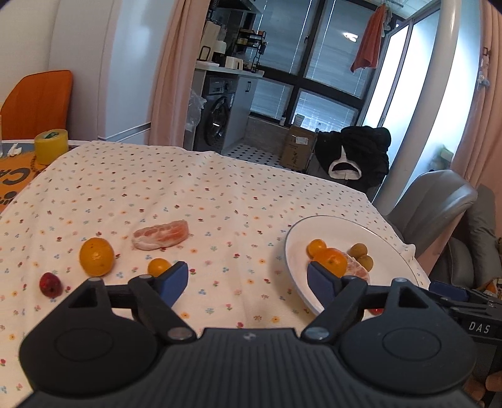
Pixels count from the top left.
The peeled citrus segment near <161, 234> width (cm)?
Something like 2.8 cm.
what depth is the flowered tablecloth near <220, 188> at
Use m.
That's 0.395 m.
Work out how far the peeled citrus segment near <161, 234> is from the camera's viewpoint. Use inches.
9.7 in from the camera.
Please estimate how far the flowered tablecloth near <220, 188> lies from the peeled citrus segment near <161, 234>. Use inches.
Somewhere around 6.6 in.
